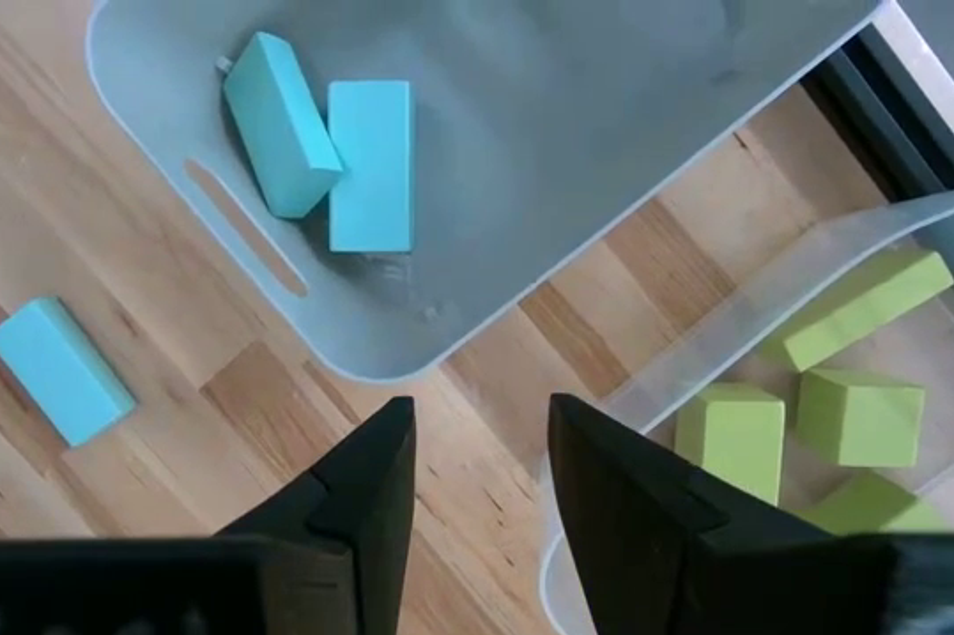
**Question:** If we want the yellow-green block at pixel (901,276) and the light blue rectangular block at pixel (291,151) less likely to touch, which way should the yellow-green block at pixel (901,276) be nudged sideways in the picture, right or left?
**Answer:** right

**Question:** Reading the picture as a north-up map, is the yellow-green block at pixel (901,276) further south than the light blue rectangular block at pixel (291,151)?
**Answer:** yes

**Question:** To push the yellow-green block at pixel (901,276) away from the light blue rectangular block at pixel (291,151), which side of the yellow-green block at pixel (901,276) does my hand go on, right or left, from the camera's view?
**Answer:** left

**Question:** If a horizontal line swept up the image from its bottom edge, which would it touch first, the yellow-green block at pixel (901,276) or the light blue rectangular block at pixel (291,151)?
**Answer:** the yellow-green block

